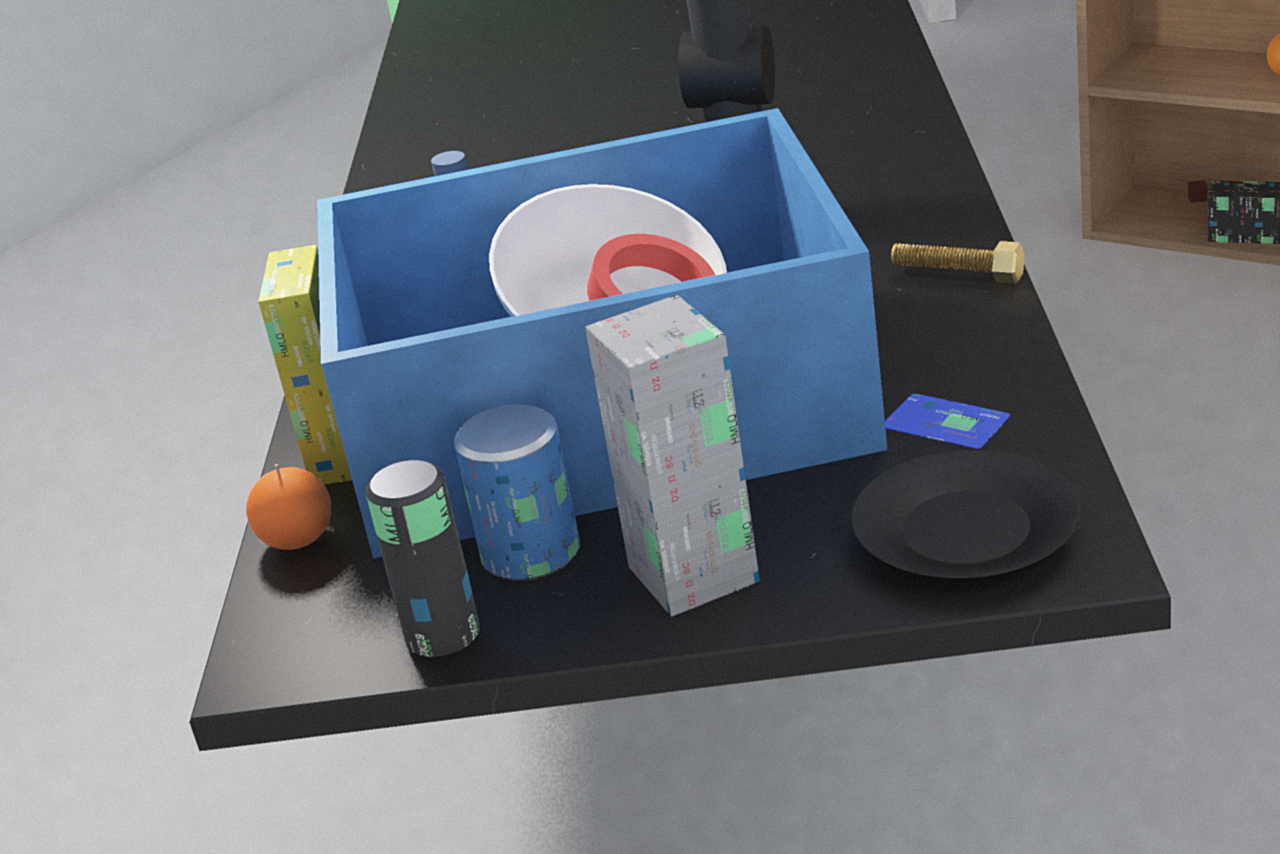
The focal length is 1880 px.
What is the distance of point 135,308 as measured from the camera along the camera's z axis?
349.4cm

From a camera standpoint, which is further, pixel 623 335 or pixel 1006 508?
pixel 1006 508

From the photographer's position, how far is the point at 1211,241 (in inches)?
120.60

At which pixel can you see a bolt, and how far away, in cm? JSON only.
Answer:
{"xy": [965, 259], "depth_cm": 164.8}

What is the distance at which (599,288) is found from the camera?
1.440 meters

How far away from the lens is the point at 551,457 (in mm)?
1324

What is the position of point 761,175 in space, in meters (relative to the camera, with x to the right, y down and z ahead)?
(0.105, -0.218, 1.626)

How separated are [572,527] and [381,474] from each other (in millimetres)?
170

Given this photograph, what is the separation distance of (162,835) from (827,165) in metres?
1.108

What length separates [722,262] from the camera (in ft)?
4.991

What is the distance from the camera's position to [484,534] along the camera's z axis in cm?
134.8

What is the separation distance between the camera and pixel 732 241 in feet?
5.421

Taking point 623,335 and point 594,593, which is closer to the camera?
point 623,335

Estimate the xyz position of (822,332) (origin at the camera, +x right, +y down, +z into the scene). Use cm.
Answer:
(13.4, -6.9, 138.0)

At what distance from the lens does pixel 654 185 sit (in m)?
1.614

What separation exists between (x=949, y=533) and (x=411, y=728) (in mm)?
1153

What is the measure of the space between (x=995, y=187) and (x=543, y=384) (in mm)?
2192

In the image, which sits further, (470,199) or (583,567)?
(470,199)

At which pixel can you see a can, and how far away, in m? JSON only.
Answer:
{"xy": [423, 558], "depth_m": 1.249}
